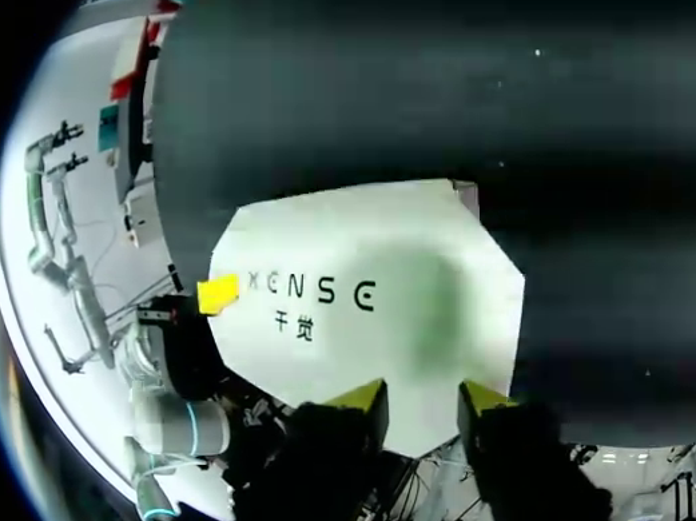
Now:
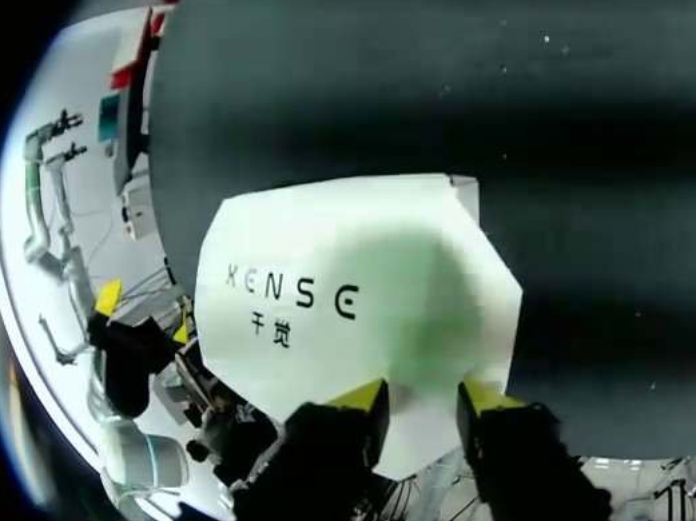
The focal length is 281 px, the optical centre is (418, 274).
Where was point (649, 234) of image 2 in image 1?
[642, 233]
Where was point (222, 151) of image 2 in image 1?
[229, 160]
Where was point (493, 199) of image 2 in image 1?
[492, 204]
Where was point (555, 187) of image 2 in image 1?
[550, 192]
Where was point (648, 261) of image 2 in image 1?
[641, 259]
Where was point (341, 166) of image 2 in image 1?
[348, 174]
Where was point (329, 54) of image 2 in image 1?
[332, 66]
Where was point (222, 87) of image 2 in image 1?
[227, 97]
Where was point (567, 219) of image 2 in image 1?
[562, 222]
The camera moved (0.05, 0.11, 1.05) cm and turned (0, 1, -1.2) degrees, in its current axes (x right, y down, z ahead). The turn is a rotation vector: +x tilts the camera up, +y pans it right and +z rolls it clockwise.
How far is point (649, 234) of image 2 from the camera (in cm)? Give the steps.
Same point in image 1: (642, 233)
Lens distortion: too large to triangulate
Estimated depth ≈ 10.8 cm
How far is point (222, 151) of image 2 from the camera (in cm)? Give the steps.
Same point in image 1: (229, 160)
Lens distortion: too large to triangulate
Estimated depth ≈ 22.5 cm
